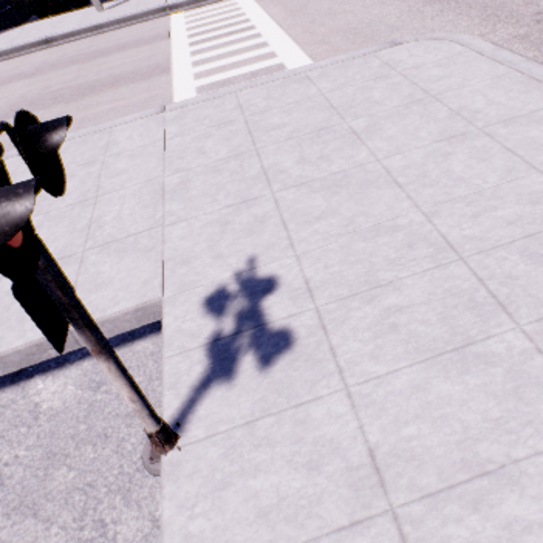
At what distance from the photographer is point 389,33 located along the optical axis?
9.96 metres

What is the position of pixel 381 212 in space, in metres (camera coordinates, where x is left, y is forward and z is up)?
(-1.08, 4.67, 0.58)

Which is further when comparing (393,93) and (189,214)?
(393,93)

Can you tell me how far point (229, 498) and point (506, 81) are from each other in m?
6.07

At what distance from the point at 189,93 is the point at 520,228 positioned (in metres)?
7.71

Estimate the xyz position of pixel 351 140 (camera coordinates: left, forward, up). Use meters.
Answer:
(-1.03, 6.01, 1.65)

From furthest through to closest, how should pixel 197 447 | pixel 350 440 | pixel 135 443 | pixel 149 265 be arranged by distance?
pixel 149 265 > pixel 135 443 > pixel 197 447 > pixel 350 440

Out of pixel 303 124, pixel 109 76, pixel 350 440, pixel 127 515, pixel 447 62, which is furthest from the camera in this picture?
pixel 109 76

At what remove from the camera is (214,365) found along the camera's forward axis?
377 cm

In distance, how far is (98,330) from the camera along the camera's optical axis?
2.72m

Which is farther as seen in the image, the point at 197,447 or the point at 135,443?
the point at 135,443

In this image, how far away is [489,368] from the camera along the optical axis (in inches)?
121

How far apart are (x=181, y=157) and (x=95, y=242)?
74.7 inches

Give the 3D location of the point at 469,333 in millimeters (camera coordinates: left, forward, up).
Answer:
(-1380, 3324, -423)

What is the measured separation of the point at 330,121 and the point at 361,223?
254 cm

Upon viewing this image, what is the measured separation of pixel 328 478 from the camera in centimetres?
286

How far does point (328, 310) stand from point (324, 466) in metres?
1.26

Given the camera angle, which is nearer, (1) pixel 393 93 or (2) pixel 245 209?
(2) pixel 245 209

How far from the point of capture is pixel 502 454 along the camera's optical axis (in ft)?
8.75

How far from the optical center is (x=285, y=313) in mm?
3981

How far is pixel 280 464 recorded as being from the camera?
3.02m

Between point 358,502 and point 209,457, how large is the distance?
0.97 metres

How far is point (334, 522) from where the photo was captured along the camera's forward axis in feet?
8.79
